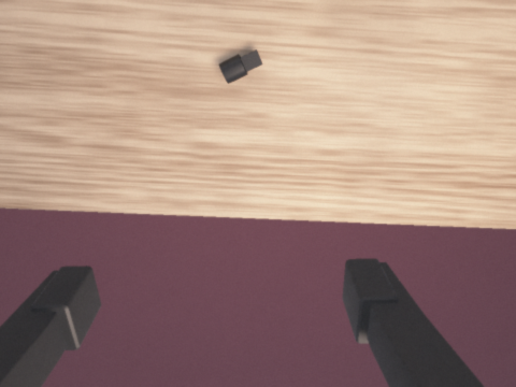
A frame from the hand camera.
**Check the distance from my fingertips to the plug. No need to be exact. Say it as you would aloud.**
eleven inches

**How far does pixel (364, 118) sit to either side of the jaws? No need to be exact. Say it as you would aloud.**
five inches right

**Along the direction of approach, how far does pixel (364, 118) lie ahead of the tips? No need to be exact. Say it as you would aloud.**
twelve inches

